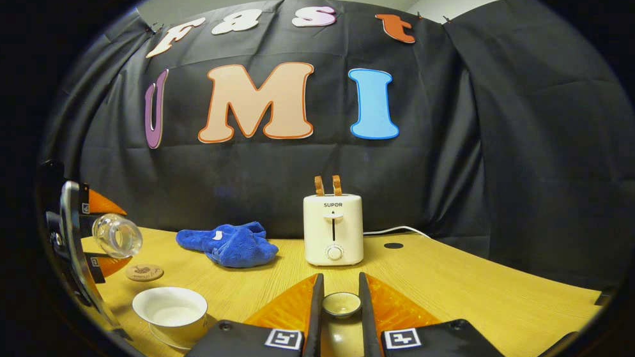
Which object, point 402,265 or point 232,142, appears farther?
point 232,142

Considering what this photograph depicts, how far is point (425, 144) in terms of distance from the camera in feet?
2.029

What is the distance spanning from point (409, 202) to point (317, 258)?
0.390 m

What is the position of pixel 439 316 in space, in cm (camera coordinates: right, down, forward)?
(14.9, 20.2, 17.1)

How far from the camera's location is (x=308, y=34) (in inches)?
25.77

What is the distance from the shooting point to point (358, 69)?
0.653 m

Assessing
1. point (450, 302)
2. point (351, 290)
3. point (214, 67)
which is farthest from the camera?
point (214, 67)

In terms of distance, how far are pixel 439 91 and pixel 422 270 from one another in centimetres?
69.9

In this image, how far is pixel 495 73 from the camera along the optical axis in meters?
0.420

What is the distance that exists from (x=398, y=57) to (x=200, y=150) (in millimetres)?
858

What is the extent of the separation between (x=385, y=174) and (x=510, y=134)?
1.460ft

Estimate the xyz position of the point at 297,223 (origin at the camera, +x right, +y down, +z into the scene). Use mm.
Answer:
(-71, 173, 678)

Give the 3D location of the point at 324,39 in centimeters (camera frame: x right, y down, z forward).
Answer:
(0.5, -63.9, 65.6)

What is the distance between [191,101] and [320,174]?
0.568 m

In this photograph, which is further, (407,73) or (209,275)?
(407,73)

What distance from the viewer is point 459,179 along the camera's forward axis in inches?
22.14

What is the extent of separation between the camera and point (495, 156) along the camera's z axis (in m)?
0.457

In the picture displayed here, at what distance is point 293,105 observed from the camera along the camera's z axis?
2.101ft

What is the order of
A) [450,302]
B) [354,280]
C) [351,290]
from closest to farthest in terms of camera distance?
1. [450,302]
2. [351,290]
3. [354,280]

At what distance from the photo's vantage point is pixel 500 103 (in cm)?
41.9

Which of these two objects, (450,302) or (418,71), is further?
(418,71)

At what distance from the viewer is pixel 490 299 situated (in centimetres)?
16.3

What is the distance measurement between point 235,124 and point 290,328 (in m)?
0.668
